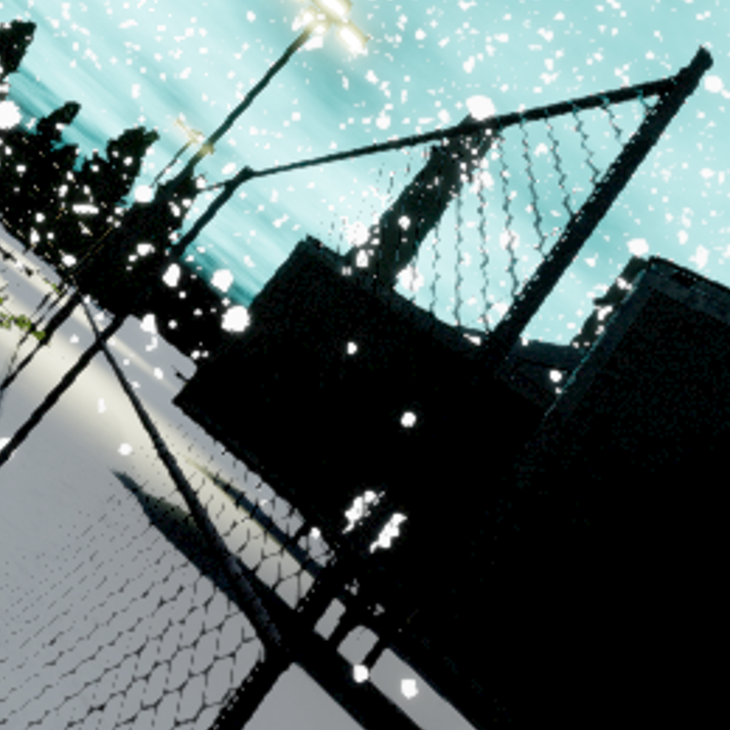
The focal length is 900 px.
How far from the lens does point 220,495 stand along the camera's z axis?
19.4 metres

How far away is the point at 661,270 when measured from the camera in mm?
5819

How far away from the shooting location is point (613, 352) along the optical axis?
570 centimetres

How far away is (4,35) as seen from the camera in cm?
7349

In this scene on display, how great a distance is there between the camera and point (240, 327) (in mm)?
3927

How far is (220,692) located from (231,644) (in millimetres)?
1608

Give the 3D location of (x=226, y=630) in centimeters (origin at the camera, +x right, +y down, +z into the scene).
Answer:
(-139, 249, 967)

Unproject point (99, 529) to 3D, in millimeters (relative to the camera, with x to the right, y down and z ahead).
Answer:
(-2650, 1505, 9457)

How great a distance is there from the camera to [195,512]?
2.80 meters

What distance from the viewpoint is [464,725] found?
15929 millimetres

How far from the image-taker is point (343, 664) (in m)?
12.8

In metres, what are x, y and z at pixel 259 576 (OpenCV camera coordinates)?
(-1.55, 2.89, 14.04)

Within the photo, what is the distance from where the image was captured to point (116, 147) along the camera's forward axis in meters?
70.2
